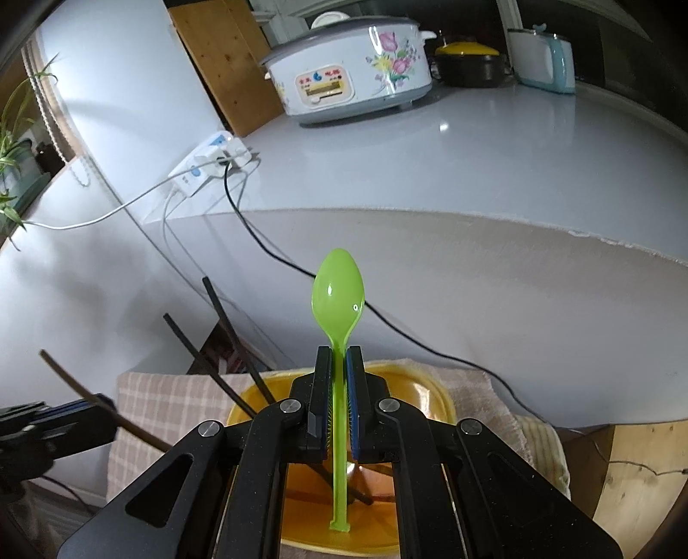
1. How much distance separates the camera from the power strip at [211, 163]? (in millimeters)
306 mm
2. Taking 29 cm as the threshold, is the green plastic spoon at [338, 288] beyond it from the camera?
no
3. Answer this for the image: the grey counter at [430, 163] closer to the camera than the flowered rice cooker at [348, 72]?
yes
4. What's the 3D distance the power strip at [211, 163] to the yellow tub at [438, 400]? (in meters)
0.369 m
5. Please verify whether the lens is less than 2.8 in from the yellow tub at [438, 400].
no
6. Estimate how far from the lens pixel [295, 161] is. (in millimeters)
280 mm
